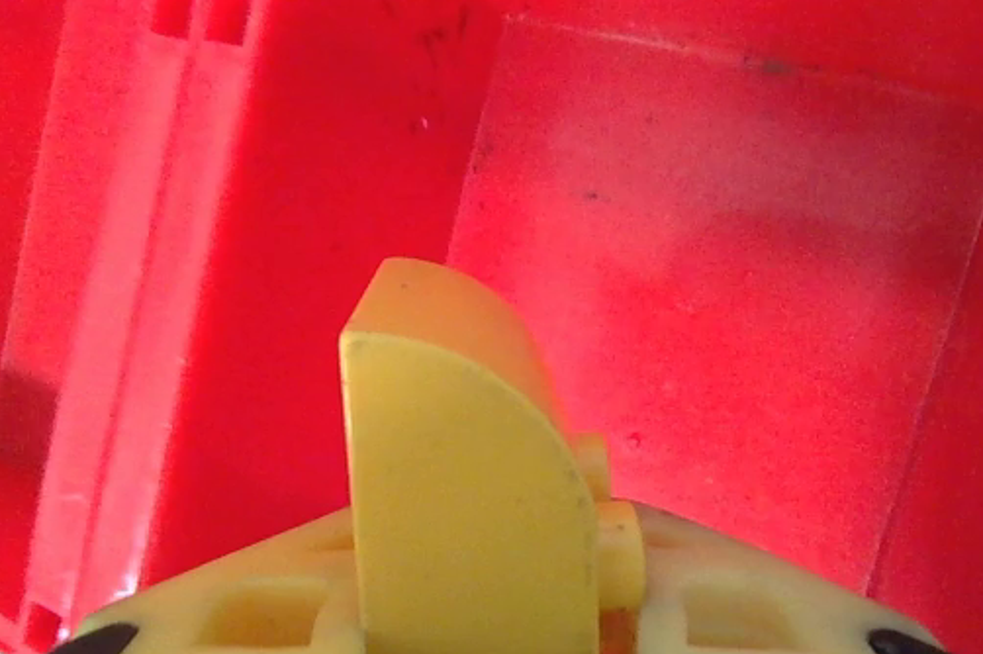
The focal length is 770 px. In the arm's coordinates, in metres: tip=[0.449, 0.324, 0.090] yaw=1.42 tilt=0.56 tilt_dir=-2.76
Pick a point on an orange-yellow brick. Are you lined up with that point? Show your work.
Orange-yellow brick: pixel (609, 543)
Going straight down, the gripper lands at: (500, 543)
Offset right in the picture ≈ 0.017 m
Offset up in the picture ≈ 0.010 m
Picture right, in the arm's axes = (cos(yaw), sin(yaw)) = (cos(1.42), sin(1.42)) = (0.150, 0.989)
Picture up, in the arm's axes = (-sin(yaw), cos(yaw)) = (-0.989, 0.150)
Move = offset right × picture right + offset up × picture up = 0.017 × (0.150, 0.989) + 0.010 × (-0.989, 0.150) = (-0.007, 0.018) m
Goal = tip + move = (0.449, 0.324) + (-0.007, 0.018) = (0.442, 0.342) m
Distance to move = √((-0.007)² + 0.018²) = 0.019 m
Lined up (within 0.02 m)? 0.019 < 0.02, so yes
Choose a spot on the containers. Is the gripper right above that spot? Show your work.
Containers: pixel (729, 247)
Going straight down, the gripper lands at: (500, 543)
Offset right in the picture ≈ 0.026 m
Offset up in the picture ≈ 0.038 m
Picture right, in the arm's axes = (cos(yaw), sin(yaw)) = (cos(1.42), sin(1.42)) = (0.150, 0.989)
Picture up, in the arm's axes = (-sin(yaw), cos(yaw)) = (-0.989, 0.150)
Move = offset right × picture right + offset up × picture up = 0.026 × (0.150, 0.989) + 0.038 × (-0.989, 0.150) = (-0.034, 0.031) m
Goal = tip + move = (0.449, 0.324) + (-0.034, 0.031) = (0.415, 0.355) m
Distance to move = √((-0.034)² + 0.031²) = 0.046 m
Lined up (within 0.02 m)? 0.046 ≥ 0.02, so no
